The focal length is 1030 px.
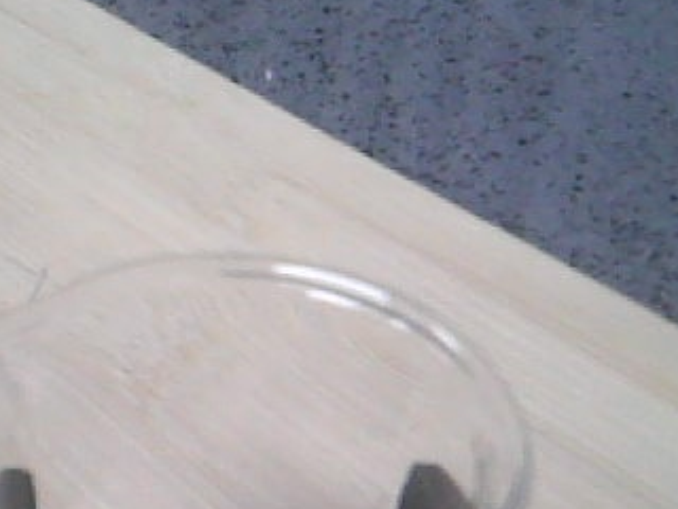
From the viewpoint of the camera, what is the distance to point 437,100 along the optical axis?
0.855 feet

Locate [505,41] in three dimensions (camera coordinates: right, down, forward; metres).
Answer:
(0.044, -0.056, 0.282)

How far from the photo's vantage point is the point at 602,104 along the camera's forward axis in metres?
0.27

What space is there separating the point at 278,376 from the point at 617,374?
8.9 cm

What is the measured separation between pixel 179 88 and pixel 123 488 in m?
0.14

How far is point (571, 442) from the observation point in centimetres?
16.7

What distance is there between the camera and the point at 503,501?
4.16 inches

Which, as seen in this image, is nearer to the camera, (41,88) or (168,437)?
(168,437)

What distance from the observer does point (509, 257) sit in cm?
19.5

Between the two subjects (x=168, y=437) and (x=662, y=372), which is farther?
(x=662, y=372)

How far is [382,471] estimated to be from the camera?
0.335 feet

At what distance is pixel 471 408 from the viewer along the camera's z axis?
9.5 cm

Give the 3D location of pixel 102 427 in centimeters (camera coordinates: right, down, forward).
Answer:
(-2.3, 1.7, 10.1)

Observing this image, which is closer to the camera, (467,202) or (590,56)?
(467,202)

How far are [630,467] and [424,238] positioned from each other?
2.18 inches

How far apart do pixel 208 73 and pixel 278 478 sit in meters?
0.14

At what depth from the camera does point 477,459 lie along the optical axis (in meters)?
0.10

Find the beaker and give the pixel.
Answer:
(232, 412)
